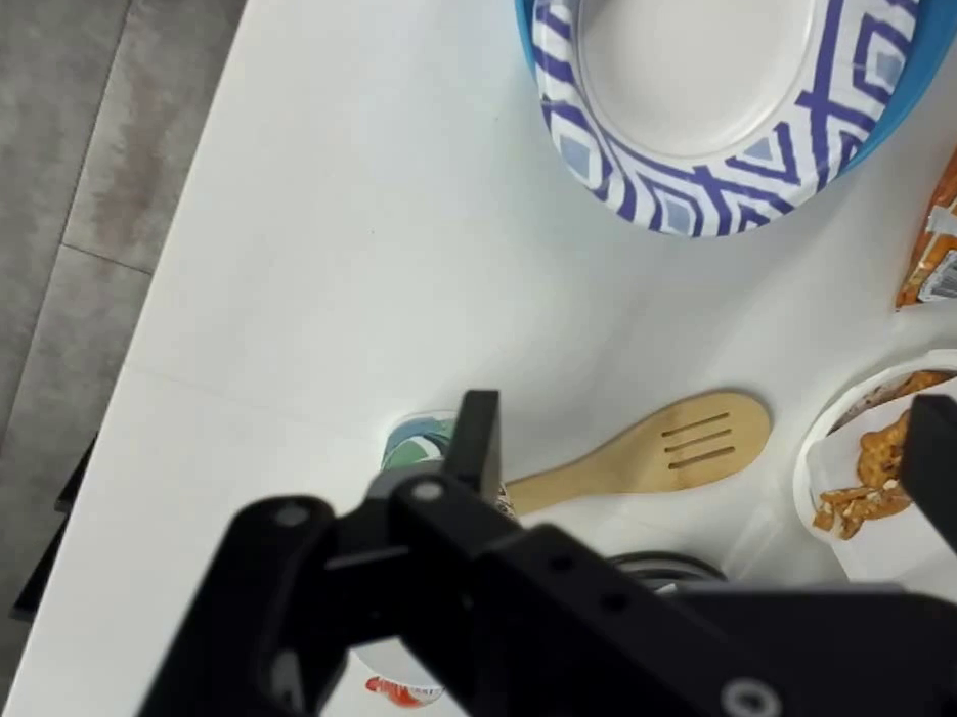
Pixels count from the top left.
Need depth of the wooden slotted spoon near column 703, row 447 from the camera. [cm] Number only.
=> 43.8
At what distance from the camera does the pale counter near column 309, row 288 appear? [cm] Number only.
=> 35.2
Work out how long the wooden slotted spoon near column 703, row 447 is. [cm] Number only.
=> 15.8
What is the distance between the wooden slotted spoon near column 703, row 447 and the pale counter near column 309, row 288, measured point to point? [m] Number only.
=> 0.235
